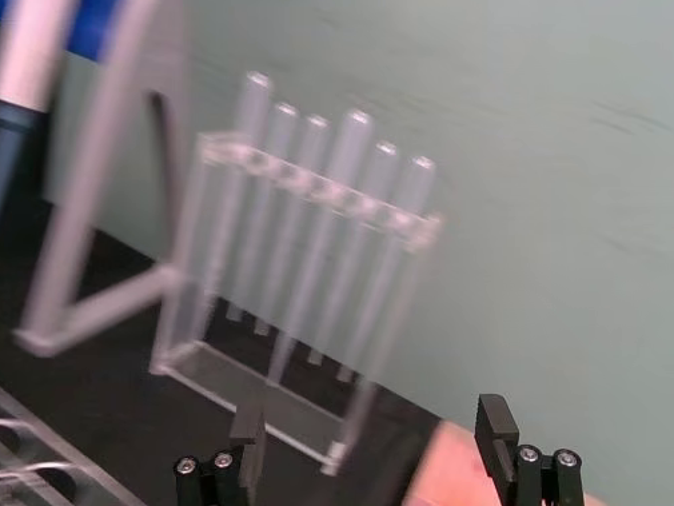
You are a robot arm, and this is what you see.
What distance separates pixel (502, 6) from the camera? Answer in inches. 24.6 in
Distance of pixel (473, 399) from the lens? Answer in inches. 31.3 in
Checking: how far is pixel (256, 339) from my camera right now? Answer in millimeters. 488 mm
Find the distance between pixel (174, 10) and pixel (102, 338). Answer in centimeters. 26.2 cm
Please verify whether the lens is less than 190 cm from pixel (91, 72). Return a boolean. True
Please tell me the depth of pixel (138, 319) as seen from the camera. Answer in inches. 18.3 in
